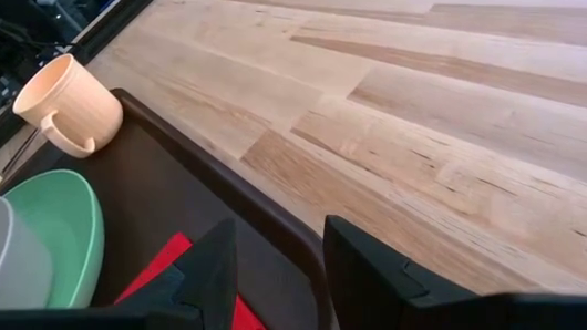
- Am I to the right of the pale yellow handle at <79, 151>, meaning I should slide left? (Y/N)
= Y
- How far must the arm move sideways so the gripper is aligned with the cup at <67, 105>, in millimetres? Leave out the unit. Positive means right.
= -196
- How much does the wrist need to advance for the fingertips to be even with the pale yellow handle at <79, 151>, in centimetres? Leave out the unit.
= 27.2
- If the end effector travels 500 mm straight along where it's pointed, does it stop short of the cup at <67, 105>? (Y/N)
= N
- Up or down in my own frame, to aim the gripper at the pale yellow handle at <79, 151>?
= down
